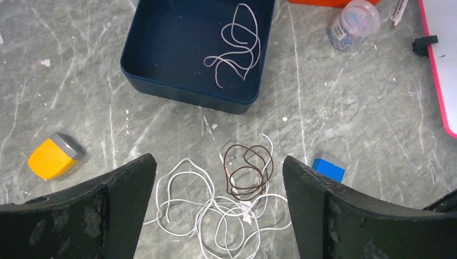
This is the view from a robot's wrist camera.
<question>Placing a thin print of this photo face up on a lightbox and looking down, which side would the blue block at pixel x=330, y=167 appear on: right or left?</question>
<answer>right</answer>
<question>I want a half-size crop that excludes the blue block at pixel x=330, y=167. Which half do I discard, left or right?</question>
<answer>right</answer>
